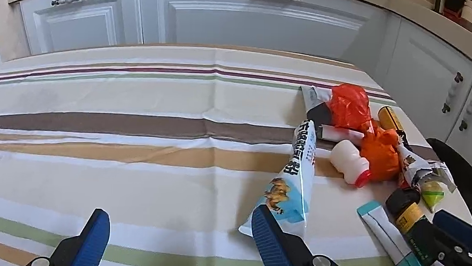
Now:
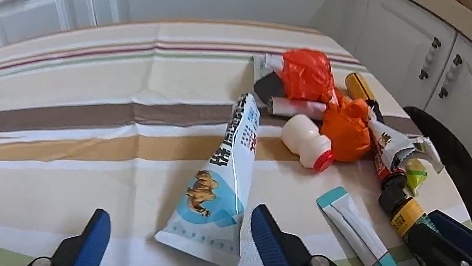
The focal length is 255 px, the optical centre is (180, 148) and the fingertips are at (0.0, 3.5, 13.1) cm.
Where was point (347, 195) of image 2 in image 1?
[380, 207]
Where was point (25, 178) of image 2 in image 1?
[105, 176]
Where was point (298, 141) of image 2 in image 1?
[343, 162]
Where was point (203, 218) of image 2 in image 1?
[278, 215]
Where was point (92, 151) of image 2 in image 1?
[171, 158]
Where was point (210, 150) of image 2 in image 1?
[281, 163]
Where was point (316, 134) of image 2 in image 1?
[358, 156]
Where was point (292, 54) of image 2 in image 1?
[340, 88]
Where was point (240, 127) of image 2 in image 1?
[305, 146]
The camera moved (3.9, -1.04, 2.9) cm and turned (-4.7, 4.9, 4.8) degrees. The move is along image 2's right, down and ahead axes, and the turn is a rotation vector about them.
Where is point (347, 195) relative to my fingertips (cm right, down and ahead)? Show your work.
In image 1: (380, 207)
Lens distortion: too large to triangulate
Depth by eye ≈ 14.0 cm
Right of the camera ≈ 11.0 cm
Down from the camera ≈ 3.1 cm
From the fingertips = (right, down, depth) - fingertips = (11.0, 3.1, 14.0) - (0.0, 3.5, 13.1) = (11.0, -0.4, 0.9) cm
Between the fingers? no
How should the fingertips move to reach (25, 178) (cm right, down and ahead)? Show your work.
In image 1: (105, 176)
Lens distortion: too large to triangulate
Depth by eye ≈ 16.0 cm
Right of the camera ≈ -11.2 cm
Down from the camera ≈ 2.2 cm
From the fingertips = (right, down, depth) - fingertips = (-11.2, 2.2, 16.0) - (0.0, 3.5, 13.1) = (-11.2, -1.3, 2.9) cm
Between the fingers? no
